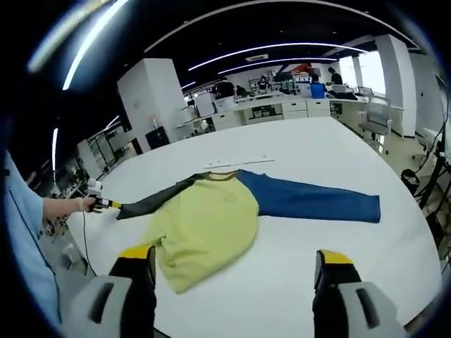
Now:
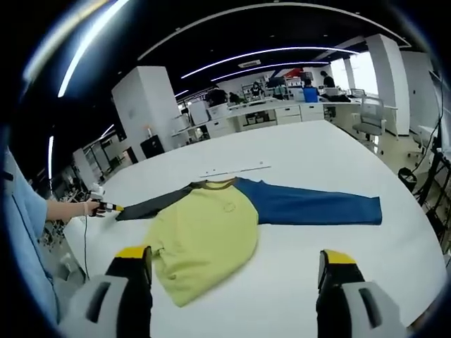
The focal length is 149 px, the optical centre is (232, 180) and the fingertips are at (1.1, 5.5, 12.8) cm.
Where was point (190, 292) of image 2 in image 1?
[189, 279]
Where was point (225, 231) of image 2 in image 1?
[226, 221]
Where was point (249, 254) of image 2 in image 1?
[248, 245]
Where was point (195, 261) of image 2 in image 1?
[195, 250]
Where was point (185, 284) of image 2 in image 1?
[184, 272]
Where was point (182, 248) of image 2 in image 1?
[183, 237]
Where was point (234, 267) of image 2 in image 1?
[232, 257]
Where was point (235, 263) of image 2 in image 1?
[233, 252]
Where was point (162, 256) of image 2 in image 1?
[163, 244]
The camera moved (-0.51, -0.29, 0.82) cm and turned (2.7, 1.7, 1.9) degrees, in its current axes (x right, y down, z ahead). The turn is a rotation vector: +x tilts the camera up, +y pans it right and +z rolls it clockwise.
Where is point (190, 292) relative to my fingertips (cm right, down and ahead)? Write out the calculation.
Same point in image 1: (189, 279)
Lens distortion: too large to triangulate
Estimated depth ~ 20.7 cm
Right of the camera ~ -7.7 cm
Down from the camera ~ 20.3 cm
From the fingertips = (right, down, depth) - fingertips = (-7.7, 20.3, 20.7) - (1.1, 5.5, 12.8) = (-8.8, 14.8, 7.9) cm
If I closed now, would that point be between the fingertips? no
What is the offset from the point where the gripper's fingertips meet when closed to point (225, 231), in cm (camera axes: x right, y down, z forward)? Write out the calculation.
Same point in image 1: (226, 221)
Lens distortion: small
Corrected for the turn = (226, 221) rotated by (-2.7, -1.7, -1.9) degrees = (223, 229)
Shift in x = 223 - 225 = -2 px, too small to triangulate
Estimated depth ~ 32.3 cm
Right of the camera ~ -1.6 cm
Down from the camera ~ 11.4 cm
From the fingertips = (right, down, depth) - fingertips = (-1.6, 11.4, 32.3) - (1.1, 5.5, 12.8) = (-2.7, 5.9, 19.5) cm
If I closed now, would that point be between the fingertips? no
